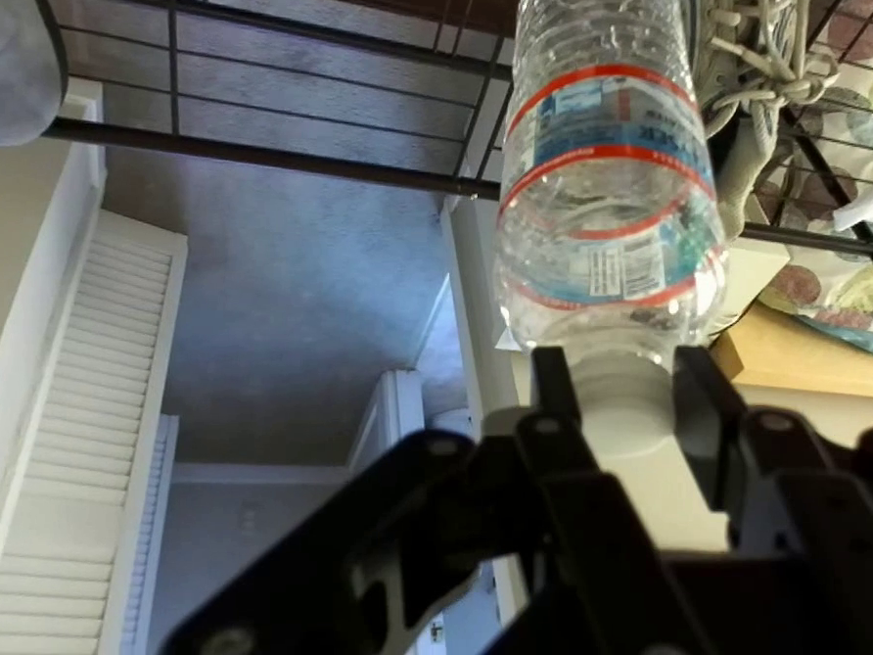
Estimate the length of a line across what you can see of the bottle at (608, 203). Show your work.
True size: about 5.9 cm
Edge pixels: (500, 203), (714, 203)
Apparent size = 714 - 500 = 214 px
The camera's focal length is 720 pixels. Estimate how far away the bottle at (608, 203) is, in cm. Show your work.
Distance = focal length * true size / apparent size = 720 * 5.9 / 214 = 19.9 cm
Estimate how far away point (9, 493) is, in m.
1.246
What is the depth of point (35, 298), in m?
1.333
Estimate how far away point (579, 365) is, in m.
0.178
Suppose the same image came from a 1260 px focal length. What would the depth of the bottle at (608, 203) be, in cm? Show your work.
Distance = focal length * true size / apparent size = 1260 * 5.9 / 214 = 34.7 cm
